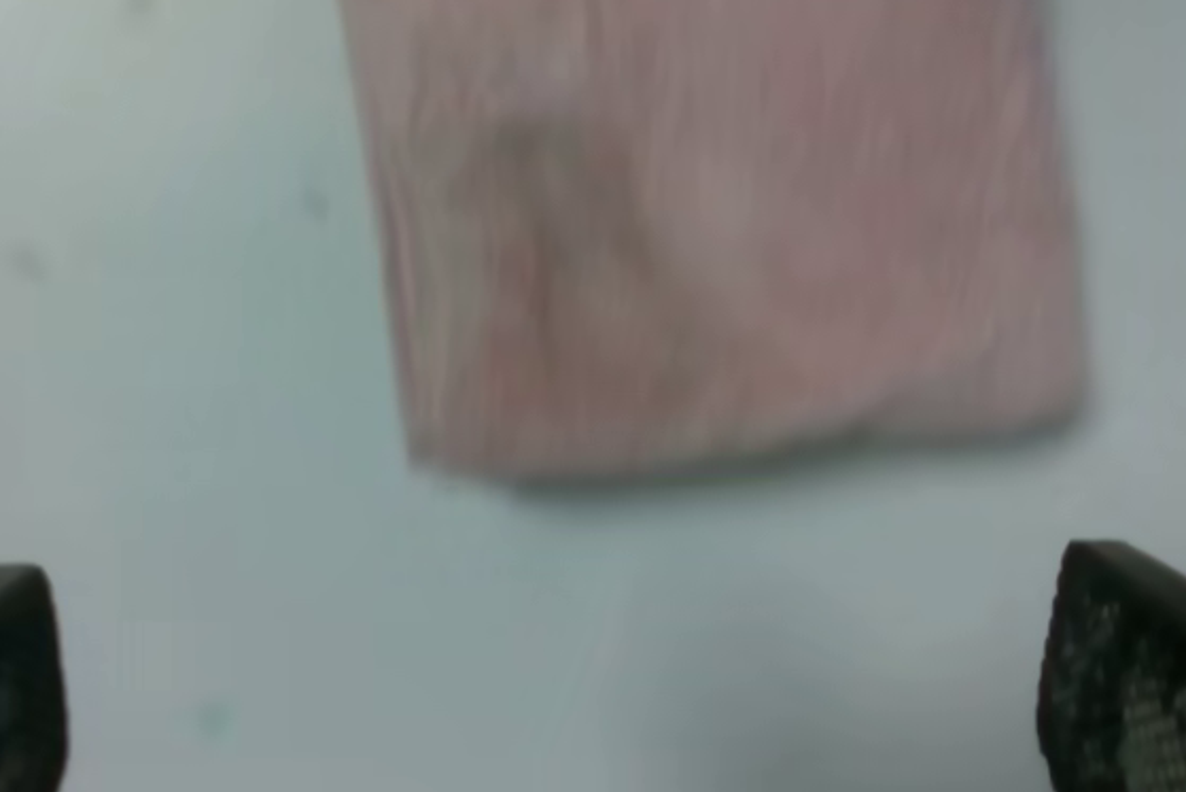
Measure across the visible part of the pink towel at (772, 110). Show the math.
Physical size ≈ 16.0 cm
Edges: (368, 159), (1051, 77)
Size in the image = √((1051 − 368)² + (159 − 77)²) = 688 px
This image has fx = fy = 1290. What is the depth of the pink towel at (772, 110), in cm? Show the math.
Distance from the camera = focal length × physical size / size in the image = 1290 × 16.0 / 688 = 30.0 cm
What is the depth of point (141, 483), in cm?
34.7
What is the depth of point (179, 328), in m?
0.344
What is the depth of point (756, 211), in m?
0.284
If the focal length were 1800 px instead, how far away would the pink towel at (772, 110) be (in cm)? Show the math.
Distance from the camera = focal length × physical size / size in the image = 1800 × 16.0 / 688 = 41.9 cm
